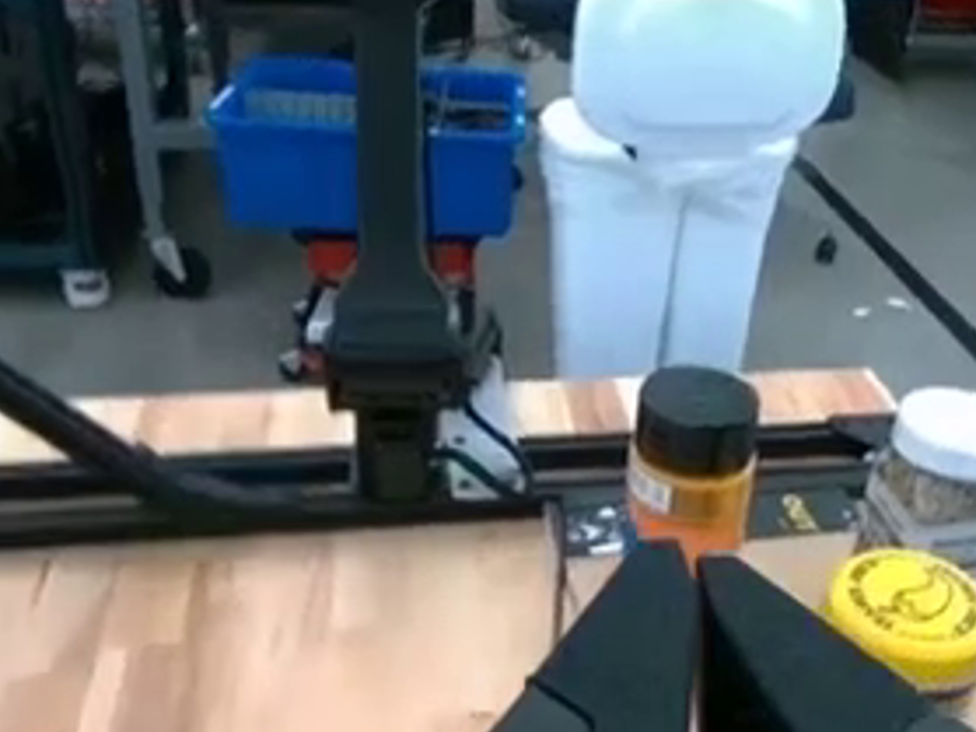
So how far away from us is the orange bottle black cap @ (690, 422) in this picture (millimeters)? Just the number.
409
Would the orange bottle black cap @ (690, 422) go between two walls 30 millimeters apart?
no
